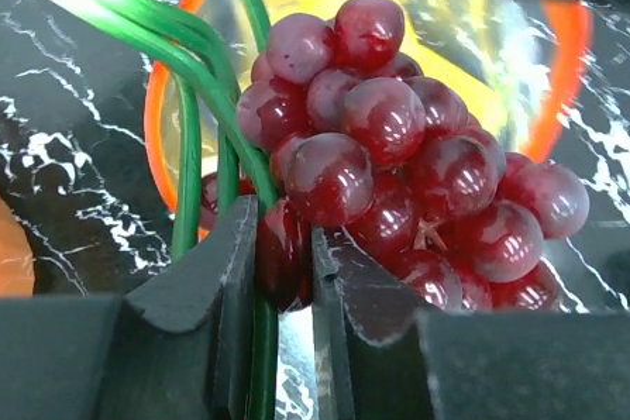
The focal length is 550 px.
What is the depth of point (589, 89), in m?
0.45
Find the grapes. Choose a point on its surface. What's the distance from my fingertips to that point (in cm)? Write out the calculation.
Where the fingertips would meet: at (286, 217), depth ≈ 14.9 cm
Grapes: at (405, 148), depth ≈ 12.6 cm
Ahead = object depth − fingertip depth = 12.6 − 14.9 = -2.3 cm
Right of the fingertips ≈ 2.7 cm
Down from the fingertips ≈ -1.9 cm
Total distance = √(ahead² + right² + down²) = √((-2.3)² + 2.7² + (-1.9)²) = 4.0 cm
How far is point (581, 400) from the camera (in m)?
0.03
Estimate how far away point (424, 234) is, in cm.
13.8
